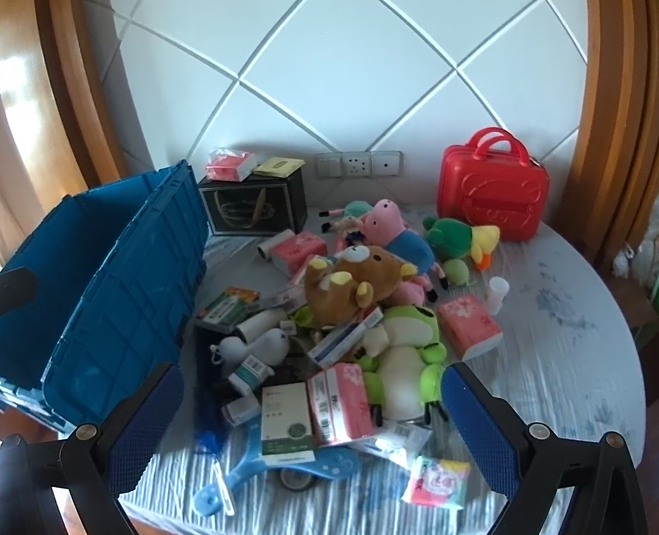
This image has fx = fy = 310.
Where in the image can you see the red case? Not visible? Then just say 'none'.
(494, 189)
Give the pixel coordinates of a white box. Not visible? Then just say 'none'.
(285, 421)
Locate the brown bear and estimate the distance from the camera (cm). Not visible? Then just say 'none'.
(352, 285), 46.1 cm
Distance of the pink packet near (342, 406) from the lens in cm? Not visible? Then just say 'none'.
I'd estimate 39.8 cm.
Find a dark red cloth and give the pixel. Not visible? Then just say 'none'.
none
